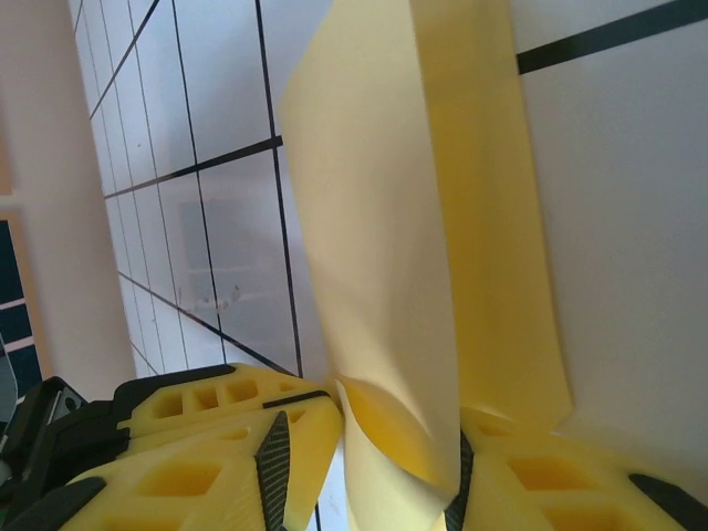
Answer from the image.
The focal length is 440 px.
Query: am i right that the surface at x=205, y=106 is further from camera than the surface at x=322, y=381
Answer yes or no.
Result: Yes
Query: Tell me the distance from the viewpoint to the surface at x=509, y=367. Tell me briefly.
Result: 98 mm.
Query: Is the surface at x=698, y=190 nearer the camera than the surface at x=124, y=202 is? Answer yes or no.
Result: Yes
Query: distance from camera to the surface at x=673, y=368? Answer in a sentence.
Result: It's roughly 72 mm from the lens.
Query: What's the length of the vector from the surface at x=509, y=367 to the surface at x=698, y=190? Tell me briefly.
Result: Approximately 50 mm.
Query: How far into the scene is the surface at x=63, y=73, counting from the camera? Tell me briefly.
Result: Looks like 569 mm.
